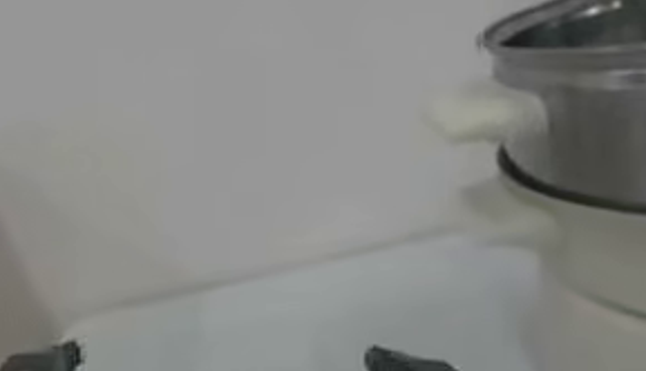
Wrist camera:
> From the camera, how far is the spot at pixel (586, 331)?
16.4 inches.
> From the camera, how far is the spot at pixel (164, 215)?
28.1 inches.
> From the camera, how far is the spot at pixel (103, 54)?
26.3 inches.
